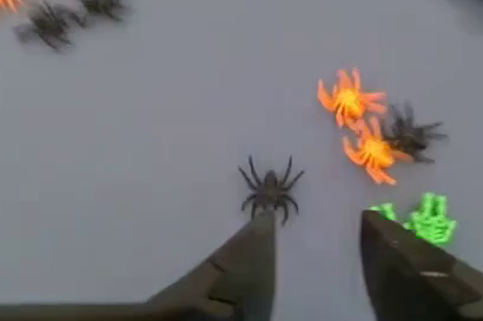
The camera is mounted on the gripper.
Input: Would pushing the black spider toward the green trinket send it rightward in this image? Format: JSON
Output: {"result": "yes"}
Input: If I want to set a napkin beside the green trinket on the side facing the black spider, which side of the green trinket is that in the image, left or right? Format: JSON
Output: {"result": "left"}
